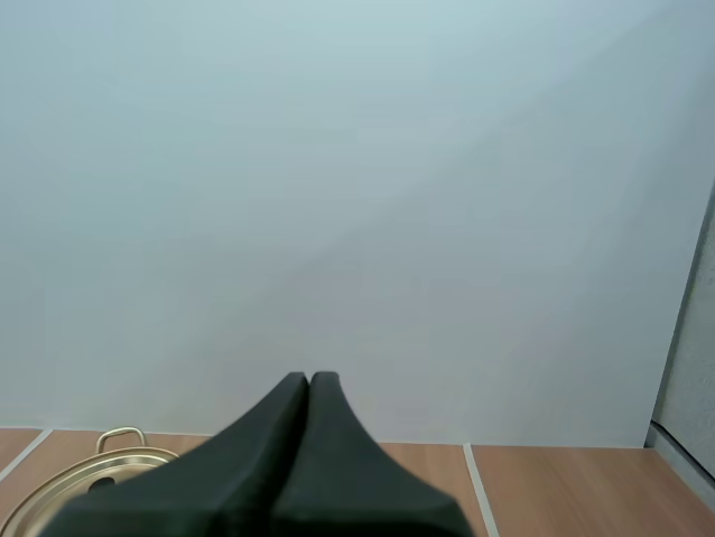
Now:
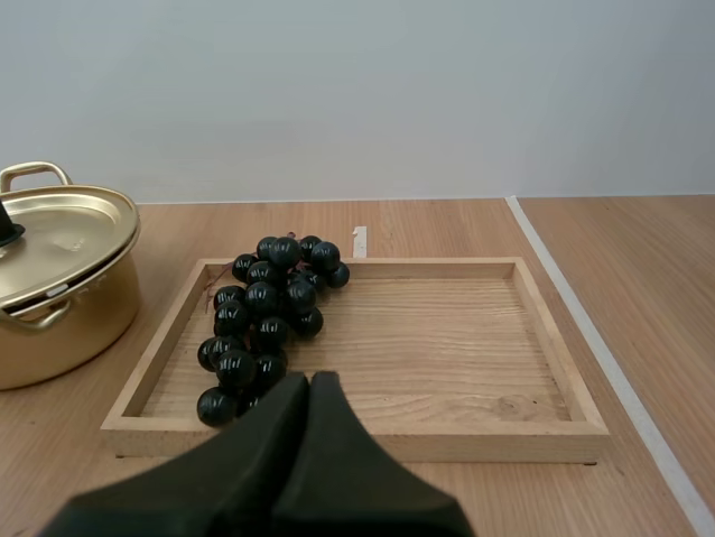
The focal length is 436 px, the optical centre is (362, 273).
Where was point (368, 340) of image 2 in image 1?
out of view
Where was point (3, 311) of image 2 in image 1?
out of view
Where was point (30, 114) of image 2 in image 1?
[117, 371]
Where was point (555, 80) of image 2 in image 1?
[491, 369]
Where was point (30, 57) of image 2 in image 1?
[130, 339]
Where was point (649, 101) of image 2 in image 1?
[559, 384]
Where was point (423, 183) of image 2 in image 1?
[399, 431]
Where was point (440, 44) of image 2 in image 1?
[411, 346]
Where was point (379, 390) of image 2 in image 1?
out of view
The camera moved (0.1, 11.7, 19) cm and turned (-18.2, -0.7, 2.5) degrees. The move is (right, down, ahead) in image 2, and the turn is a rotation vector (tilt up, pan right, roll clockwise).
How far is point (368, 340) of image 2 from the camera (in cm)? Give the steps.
In image 1: out of view, so can't triangulate
Depth by eye ≈ 29.7 cm
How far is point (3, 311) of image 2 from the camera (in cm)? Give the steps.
In image 1: out of view, so can't triangulate
Depth by eye ≈ 23.0 cm
